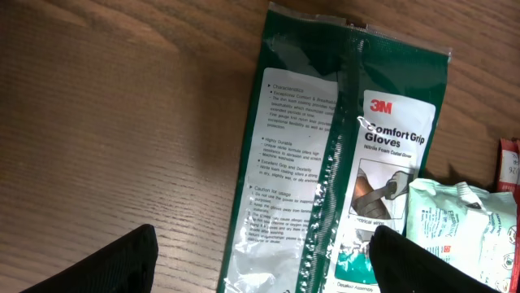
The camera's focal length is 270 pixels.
Operator: Measure how far the red snack bag at pixel (508, 182) is from the gripper's fingertips. Measure in cm.
Robot: approx. 22.0 cm
